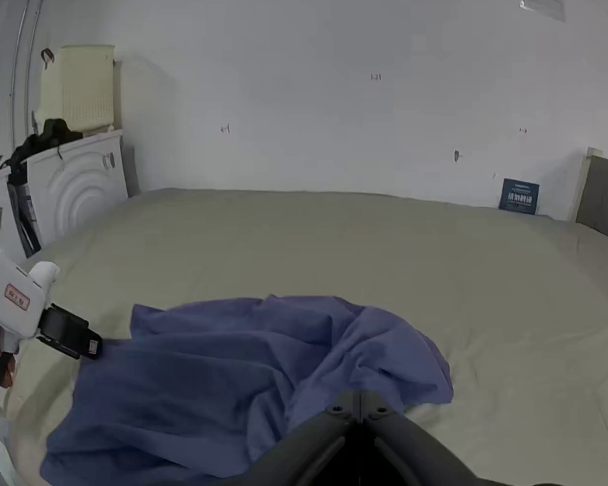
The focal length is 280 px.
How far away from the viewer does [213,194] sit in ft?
3.736

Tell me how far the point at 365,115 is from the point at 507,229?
66.6 cm

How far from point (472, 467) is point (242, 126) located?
128.6cm

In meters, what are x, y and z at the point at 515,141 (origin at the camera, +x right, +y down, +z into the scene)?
(0.810, -0.435, 0.838)

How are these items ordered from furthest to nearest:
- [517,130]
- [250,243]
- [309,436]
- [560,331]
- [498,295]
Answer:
1. [517,130]
2. [250,243]
3. [498,295]
4. [560,331]
5. [309,436]

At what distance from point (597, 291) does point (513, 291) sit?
0.234 m

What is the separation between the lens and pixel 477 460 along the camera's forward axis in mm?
168

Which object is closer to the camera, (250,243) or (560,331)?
(560,331)

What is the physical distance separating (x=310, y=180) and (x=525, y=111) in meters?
0.939

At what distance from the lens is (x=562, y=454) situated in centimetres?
13.4

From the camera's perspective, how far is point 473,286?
0.423 m

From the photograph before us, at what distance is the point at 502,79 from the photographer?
2.501 ft

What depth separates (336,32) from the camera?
88.7 centimetres

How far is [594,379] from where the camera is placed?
19.0 cm

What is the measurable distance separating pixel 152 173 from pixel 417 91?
1.334 metres

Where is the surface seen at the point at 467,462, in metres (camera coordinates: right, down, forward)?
(0.142, 0.205, 0.170)

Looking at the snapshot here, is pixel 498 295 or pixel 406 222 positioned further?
pixel 406 222

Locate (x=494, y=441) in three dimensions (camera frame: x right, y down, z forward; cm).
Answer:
(17.9, 19.8, 18.0)

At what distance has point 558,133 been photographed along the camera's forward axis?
74.9cm

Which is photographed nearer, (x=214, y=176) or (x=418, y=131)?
(x=418, y=131)

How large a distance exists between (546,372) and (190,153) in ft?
4.835

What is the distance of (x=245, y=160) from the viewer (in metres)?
1.200

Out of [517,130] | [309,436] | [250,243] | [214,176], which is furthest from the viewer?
[214,176]
